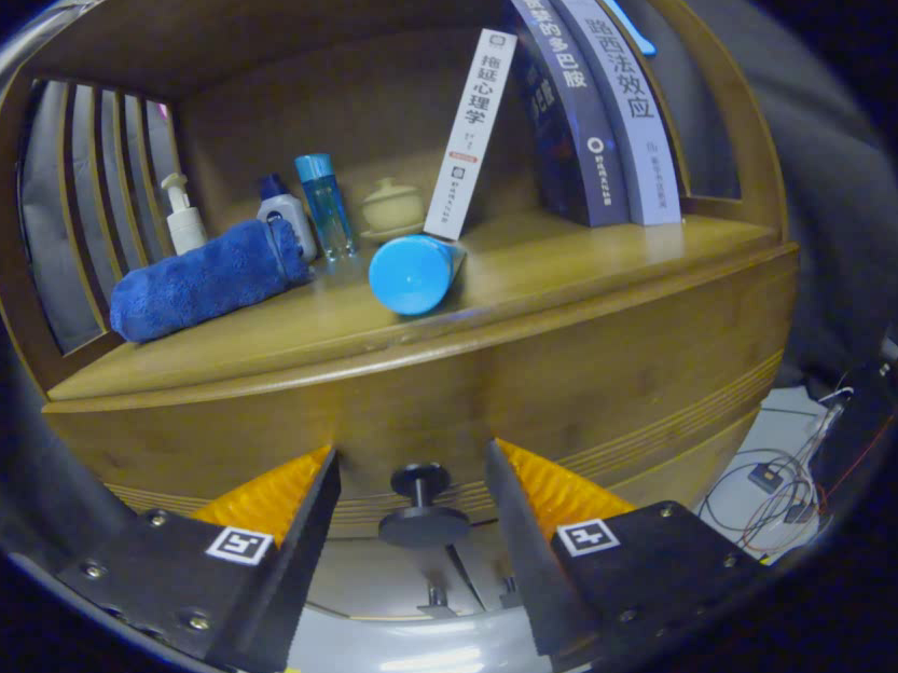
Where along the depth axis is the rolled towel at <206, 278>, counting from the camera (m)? 0.231 metres
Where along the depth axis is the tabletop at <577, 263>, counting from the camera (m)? 0.163 metres
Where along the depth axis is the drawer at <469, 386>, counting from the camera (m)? 0.136 metres
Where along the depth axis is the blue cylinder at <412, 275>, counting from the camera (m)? 0.139 metres
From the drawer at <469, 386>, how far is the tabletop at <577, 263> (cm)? 9.0 centimetres
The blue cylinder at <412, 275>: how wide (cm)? 3.4 centimetres
